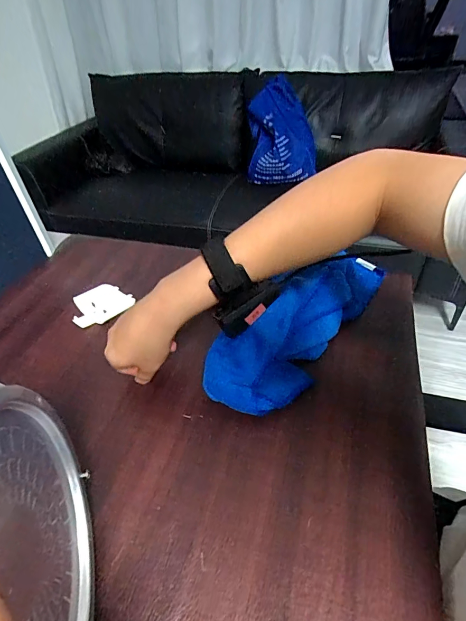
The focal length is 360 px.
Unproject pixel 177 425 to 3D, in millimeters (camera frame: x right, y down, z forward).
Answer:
(-57, 119, 372)

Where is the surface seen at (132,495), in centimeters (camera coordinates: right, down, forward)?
(-9.0, 16.7, 32.5)

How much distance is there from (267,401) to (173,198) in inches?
68.78

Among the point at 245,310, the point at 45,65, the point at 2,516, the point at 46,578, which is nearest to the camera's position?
the point at 2,516

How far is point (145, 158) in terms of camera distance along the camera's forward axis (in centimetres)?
183.4

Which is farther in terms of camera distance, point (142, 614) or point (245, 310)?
point (245, 310)

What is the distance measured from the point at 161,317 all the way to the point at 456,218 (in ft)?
0.798

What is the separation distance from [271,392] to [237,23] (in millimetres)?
1714

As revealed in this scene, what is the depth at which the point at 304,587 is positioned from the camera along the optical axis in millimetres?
268

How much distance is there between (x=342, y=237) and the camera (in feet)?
1.064

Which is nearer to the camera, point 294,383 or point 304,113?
point 294,383

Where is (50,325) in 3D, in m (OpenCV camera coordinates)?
(-0.252, 0.021, 0.496)

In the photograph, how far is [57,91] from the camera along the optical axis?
1962 millimetres

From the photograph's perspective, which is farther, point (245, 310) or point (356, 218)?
point (245, 310)

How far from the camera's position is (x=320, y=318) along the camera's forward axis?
0.438 meters

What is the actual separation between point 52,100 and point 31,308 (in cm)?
197.6

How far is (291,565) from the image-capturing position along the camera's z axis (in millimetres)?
278

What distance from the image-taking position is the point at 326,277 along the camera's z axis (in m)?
0.450

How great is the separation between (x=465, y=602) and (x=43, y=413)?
0.321 metres

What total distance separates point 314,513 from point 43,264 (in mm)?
567

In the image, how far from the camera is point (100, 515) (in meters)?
0.316

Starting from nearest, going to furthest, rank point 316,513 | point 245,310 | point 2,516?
point 2,516
point 316,513
point 245,310

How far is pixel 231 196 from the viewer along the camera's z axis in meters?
1.805
